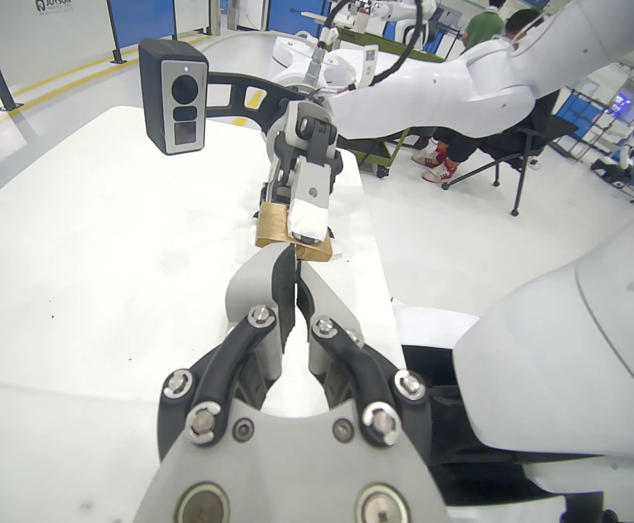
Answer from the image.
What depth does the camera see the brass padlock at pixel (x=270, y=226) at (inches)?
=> About 5.3 in
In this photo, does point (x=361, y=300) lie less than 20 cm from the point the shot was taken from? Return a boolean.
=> False
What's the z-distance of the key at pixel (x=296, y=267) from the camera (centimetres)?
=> About 12.2 cm
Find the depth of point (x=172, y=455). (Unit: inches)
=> About 2.1 in
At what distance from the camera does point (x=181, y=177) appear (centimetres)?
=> About 40.5 cm
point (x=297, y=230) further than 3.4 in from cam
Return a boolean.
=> True
